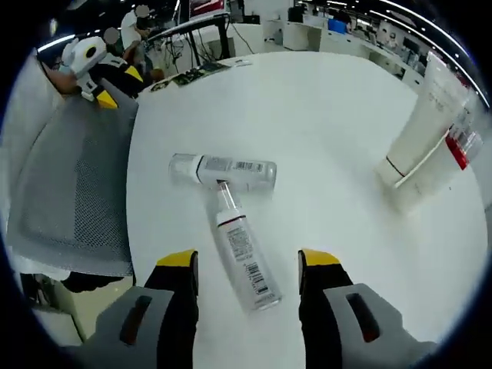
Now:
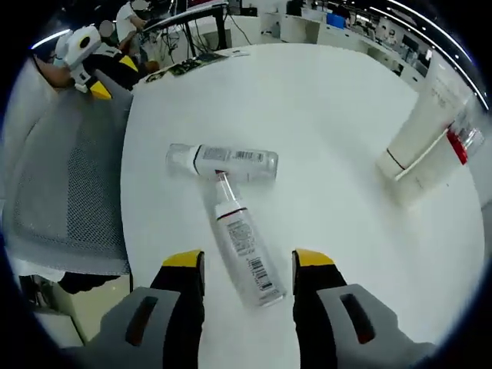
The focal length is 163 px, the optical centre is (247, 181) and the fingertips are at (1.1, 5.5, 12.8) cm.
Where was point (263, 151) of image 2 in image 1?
[262, 162]
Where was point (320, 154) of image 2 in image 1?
[319, 162]
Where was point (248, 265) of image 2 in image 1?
[245, 270]
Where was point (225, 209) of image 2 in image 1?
[226, 216]
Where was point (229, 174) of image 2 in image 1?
[230, 183]
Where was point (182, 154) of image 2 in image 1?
[185, 164]
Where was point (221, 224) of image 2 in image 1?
[221, 231]
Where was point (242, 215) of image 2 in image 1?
[242, 223]
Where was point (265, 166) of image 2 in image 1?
[264, 176]
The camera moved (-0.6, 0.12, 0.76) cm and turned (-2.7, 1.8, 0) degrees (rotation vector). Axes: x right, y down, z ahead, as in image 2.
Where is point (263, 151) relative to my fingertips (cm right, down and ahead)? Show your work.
Same point in image 1: (262, 162)
Lens distortion: small
Without the rotation = (262, 162) rotated by (2.7, -1.8, 0) degrees = (257, 154)
Shift in x = 257 − 263 = -6 px, too small to triangulate
Depth by eye ≈ 16.9 cm
Right of the camera = (x − centre x) × depth ÷ focal length = (263 − 247) × 16.9 ÷ 163 = 1.7 cm
Down from the camera = (y − centre y) × depth ÷ focal length = (151 − 181) × 16.9 ÷ 163 = -3.1 cm
Offset = (right, down, depth) − fingertips = (1.7, -3.1, 16.9) − (1.1, 5.5, 12.8) = (0.6, -8.6, 4.1) cm
Would the fingertips close on that exact spot? no
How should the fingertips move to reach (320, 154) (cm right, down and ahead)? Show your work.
Same point in image 1: (319, 162)
Lens distortion: small
Without the rotation = (319, 162) rotated by (2.7, -1.8, 0) degrees = (313, 154)
Shift in x = 313 − 320 = -7 px, too small to triangulate
Depth by eye ≈ 19.6 cm
Right of the camera ≈ 9.6 cm
Down from the camera ≈ -3.6 cm
Offset = (right, down, depth) − fingertips = (9.6, -3.6, 19.6) − (1.1, 5.5, 12.8) = (8.5, -9.1, 6.8) cm
Would the fingertips close on that exact spot? no
